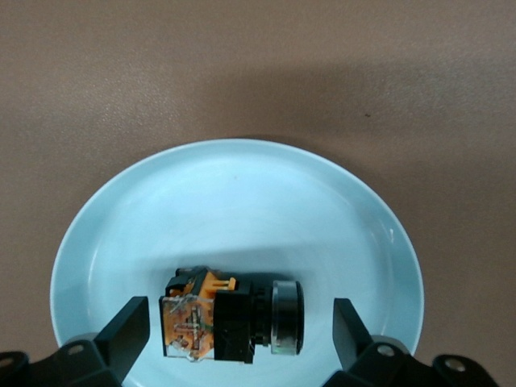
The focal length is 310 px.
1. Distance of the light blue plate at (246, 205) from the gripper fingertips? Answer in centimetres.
6 cm
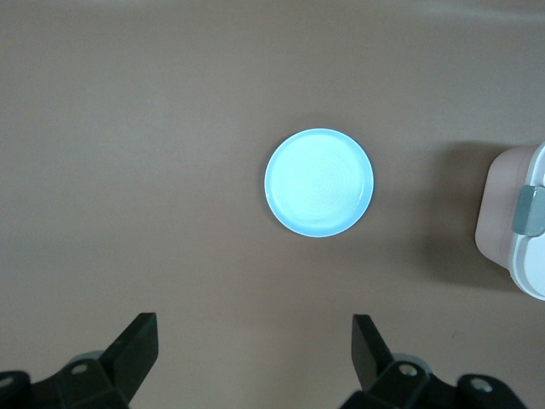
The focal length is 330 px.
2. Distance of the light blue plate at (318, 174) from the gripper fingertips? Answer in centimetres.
44 cm
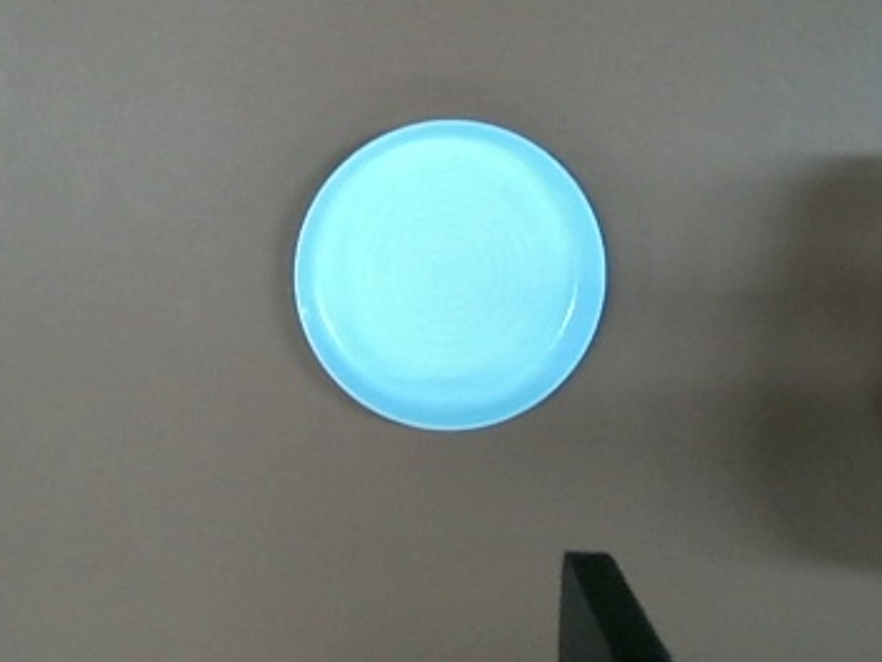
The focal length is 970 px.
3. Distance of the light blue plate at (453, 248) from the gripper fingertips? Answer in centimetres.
44 cm
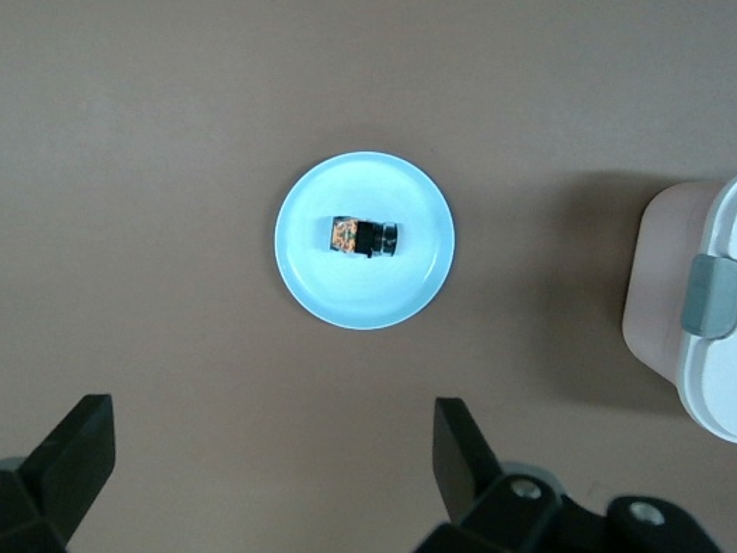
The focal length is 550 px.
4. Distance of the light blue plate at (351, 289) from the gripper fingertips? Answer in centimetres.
42 cm
